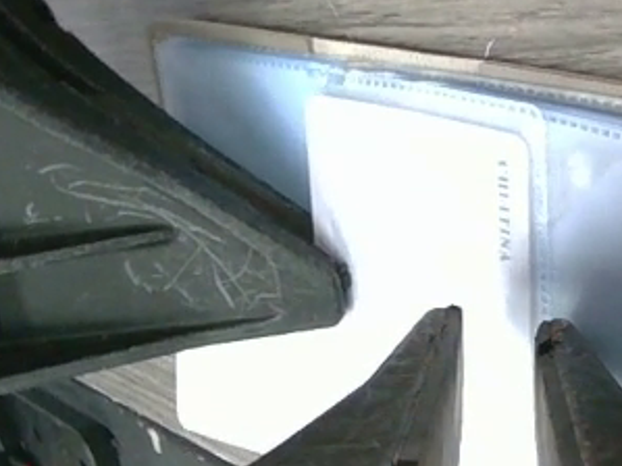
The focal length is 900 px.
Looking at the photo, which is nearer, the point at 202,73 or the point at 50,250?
the point at 50,250

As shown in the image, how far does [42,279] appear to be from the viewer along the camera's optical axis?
0.19 metres

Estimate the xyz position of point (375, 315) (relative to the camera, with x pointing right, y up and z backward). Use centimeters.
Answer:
(1.3, -1.6, -18.2)

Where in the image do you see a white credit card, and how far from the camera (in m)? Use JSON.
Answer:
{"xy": [404, 209], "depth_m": 0.168}

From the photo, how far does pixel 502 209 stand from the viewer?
0.15 meters

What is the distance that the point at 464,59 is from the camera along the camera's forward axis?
0.15 meters

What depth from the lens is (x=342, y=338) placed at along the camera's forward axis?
0.19 metres

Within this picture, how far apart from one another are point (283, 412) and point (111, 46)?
0.352 feet

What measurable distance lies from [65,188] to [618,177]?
10.2 centimetres

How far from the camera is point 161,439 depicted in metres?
0.32

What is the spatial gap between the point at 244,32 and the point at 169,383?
0.14 metres

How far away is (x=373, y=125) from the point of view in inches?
6.70

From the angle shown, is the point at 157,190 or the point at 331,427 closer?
the point at 331,427

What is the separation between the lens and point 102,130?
0.574 feet

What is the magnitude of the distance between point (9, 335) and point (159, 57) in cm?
7.9

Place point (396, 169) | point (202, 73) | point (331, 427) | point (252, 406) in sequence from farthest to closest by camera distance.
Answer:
point (252, 406) → point (202, 73) → point (396, 169) → point (331, 427)

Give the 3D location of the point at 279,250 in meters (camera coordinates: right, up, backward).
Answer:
(-0.005, -0.003, -0.178)

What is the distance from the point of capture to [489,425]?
0.548 ft
